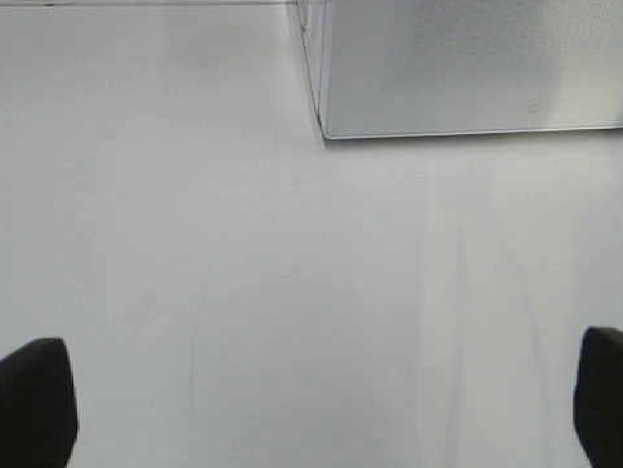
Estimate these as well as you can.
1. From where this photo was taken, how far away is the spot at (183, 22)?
66.6 centimeters.
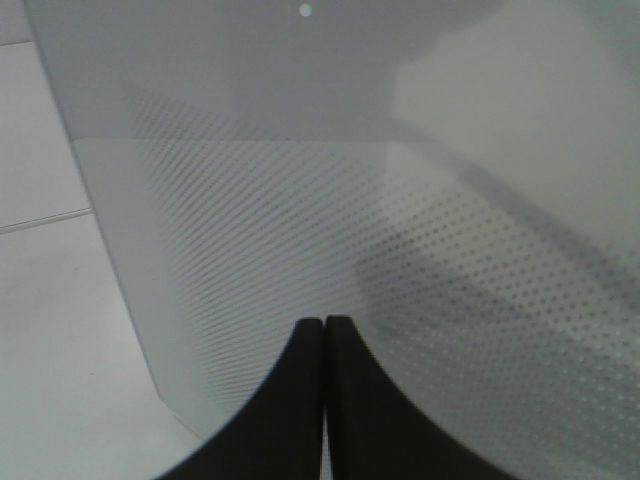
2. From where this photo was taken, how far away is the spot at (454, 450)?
6.6 centimeters.
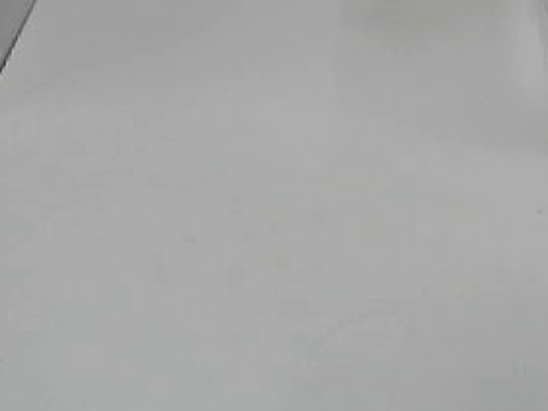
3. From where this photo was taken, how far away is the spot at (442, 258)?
48.7 centimeters.
